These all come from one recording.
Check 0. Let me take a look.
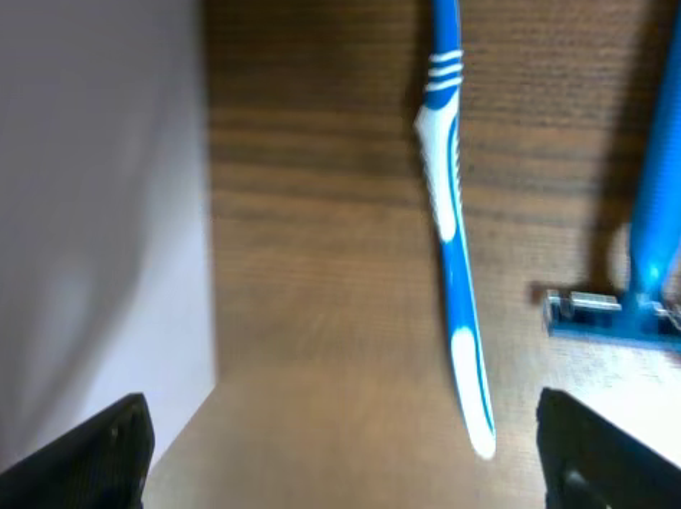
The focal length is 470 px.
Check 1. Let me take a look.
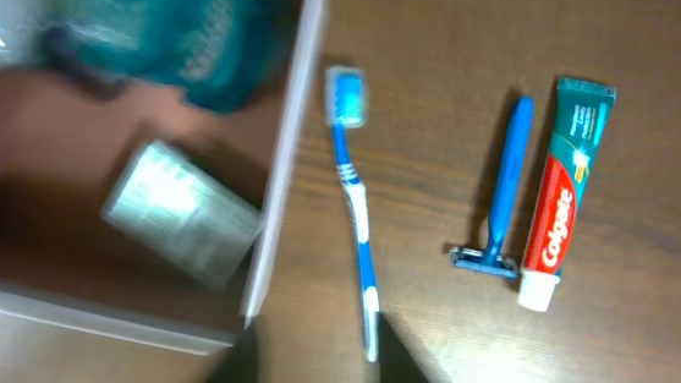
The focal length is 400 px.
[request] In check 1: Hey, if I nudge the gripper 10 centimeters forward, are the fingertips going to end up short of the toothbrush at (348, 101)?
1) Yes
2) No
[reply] 1
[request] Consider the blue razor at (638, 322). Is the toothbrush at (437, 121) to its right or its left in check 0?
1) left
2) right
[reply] 1
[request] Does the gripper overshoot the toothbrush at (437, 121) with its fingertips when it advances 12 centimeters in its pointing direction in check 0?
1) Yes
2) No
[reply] 1
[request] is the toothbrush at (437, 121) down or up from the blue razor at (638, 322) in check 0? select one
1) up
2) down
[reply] 1
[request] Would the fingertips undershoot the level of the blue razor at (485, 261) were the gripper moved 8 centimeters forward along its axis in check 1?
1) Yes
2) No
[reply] 1
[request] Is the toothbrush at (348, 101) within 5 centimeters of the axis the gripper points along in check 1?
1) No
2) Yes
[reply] 2
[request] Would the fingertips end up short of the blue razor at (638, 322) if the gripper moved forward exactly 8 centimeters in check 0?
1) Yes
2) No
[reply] 2
